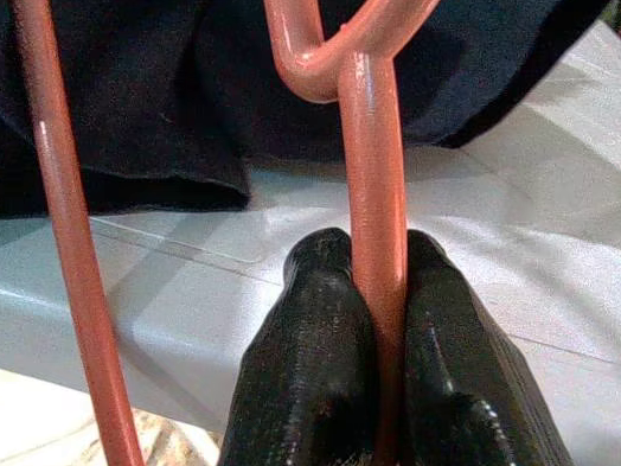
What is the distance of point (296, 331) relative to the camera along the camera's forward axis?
6.2cm

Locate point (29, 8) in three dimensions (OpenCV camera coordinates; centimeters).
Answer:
(-6.1, -4.9, 10.7)

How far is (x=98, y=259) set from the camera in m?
0.130

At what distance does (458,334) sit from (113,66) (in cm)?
11.1

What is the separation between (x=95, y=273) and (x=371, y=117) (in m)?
0.078

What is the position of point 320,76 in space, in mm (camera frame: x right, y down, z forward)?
(2, -25, 76)

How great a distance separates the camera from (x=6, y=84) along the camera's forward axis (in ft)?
0.353

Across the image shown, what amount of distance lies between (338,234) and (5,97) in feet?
0.266

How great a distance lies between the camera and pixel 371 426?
6.6 centimetres

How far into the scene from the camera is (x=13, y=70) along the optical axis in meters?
0.108

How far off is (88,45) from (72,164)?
0.103 ft

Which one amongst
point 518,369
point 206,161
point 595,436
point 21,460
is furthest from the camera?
point 21,460

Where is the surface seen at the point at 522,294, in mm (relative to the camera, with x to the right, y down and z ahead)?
(60, 17, 135)

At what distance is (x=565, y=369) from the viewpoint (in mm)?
115

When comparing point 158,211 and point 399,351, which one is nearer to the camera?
point 399,351

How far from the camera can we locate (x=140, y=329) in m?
0.117

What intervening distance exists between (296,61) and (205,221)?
76 mm

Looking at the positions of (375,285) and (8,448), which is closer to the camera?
(375,285)

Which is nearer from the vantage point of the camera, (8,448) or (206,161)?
(206,161)

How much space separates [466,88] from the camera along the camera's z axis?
0.152 m

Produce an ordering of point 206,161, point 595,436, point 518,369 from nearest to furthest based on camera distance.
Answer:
point 518,369
point 595,436
point 206,161

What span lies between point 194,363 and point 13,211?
0.063 m

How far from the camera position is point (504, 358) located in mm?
60
